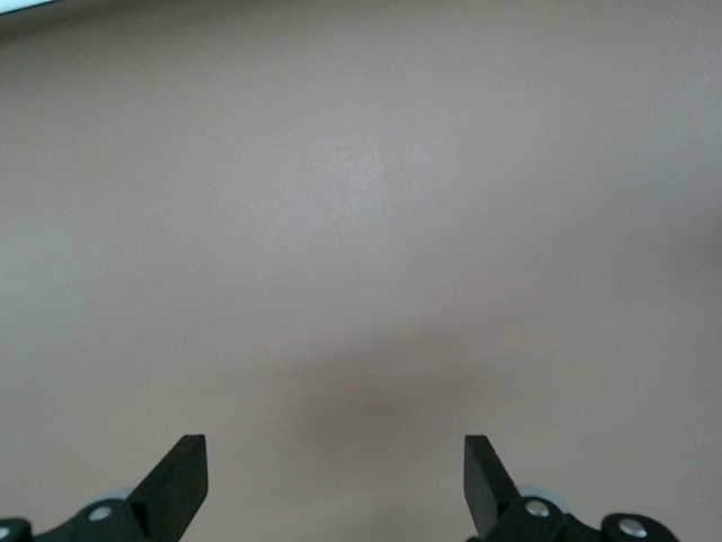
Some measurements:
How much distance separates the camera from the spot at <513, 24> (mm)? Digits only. 530
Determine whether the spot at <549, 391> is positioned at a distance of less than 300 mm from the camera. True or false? False.
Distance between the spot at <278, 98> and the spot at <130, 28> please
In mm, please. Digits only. 203
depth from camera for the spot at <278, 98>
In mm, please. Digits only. 543
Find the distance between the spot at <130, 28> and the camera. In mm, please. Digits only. 539
